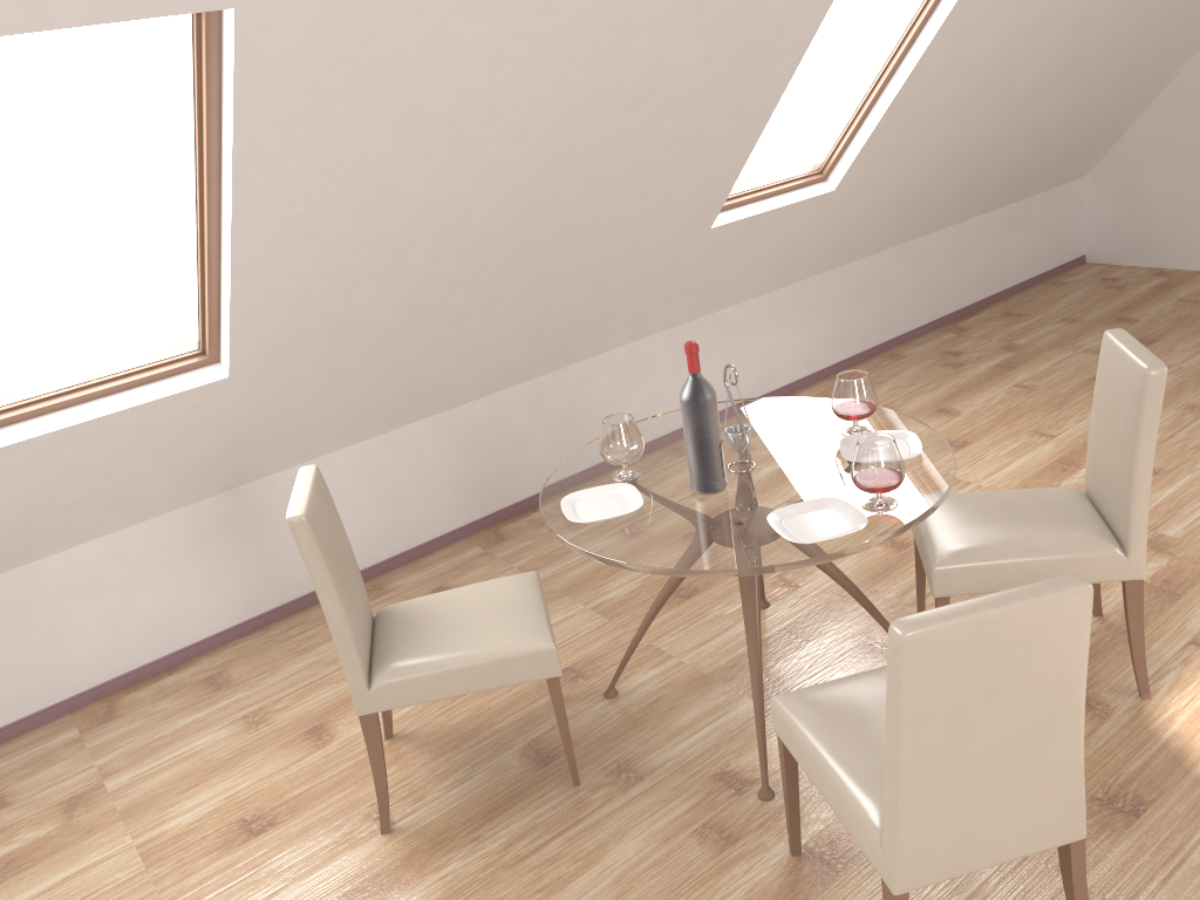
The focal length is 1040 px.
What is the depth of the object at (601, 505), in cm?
294.0
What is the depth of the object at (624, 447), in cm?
310.8
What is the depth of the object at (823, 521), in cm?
264.1
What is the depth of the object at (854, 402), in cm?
314.8
